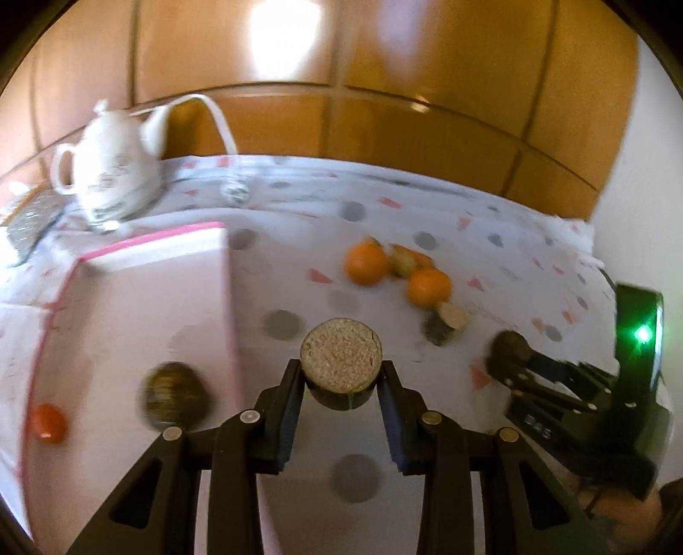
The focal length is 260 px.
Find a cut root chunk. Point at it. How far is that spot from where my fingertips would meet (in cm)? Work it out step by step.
Where the fingertips would meet: at (338, 365), depth ≈ 13.1 cm
Cut root chunk: at (341, 356), depth ≈ 10.4 cm
Forward = object depth - fingertip depth = 10.4 - 13.1 = -2.7 cm
Right of the fingertips ≈ 0.1 cm
Down from the fingertips ≈ -1.1 cm
Distance = √(forward² + right² + down²) = √((-2.7)² + 0.1² + (-1.1)²) = 2.9 cm
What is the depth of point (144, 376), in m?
0.14
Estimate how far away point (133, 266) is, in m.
0.21
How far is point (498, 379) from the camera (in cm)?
17.8
